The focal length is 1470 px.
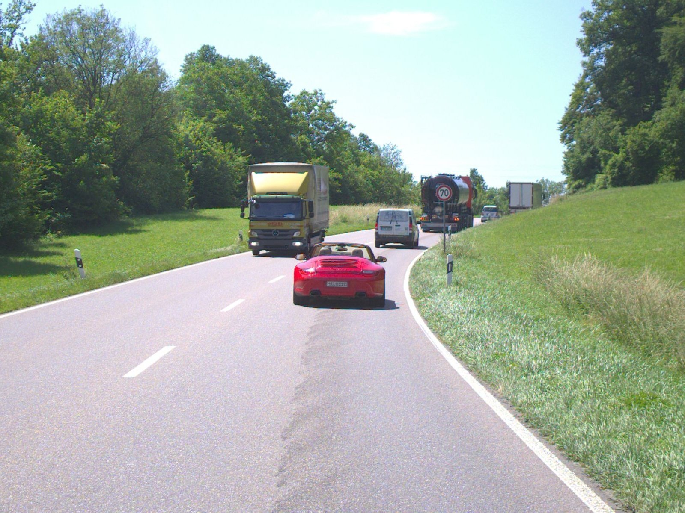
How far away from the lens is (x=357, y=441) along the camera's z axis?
10.9 m

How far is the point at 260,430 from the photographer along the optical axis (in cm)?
1137

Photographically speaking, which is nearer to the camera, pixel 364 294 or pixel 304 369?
pixel 304 369

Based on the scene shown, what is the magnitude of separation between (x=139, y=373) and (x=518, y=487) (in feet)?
24.5

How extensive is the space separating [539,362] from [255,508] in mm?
7883

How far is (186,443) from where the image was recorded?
35.2ft

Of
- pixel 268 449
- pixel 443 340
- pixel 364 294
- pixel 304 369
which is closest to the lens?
pixel 268 449

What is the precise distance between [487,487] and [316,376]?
667cm

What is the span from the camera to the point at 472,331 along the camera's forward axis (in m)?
20.9

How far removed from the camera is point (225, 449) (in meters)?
10.4

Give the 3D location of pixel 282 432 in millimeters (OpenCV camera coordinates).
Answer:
(-460, 1347, 11293)

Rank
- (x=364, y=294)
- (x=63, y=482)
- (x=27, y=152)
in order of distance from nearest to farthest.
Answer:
1. (x=63, y=482)
2. (x=364, y=294)
3. (x=27, y=152)

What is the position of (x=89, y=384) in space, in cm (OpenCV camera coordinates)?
(-252, 127, 1460)

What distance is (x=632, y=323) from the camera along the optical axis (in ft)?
79.8

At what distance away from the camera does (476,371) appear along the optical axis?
16633 mm

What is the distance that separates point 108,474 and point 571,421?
382cm

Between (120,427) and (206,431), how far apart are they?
725 millimetres

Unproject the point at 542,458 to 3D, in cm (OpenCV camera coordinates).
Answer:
(139, 139, 1019)

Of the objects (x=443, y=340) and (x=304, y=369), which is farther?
(x=443, y=340)

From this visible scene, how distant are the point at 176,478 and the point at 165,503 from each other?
2.67ft

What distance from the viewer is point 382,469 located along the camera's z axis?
31.7 feet

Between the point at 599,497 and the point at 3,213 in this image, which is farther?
the point at 3,213

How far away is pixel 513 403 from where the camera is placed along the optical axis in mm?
13635
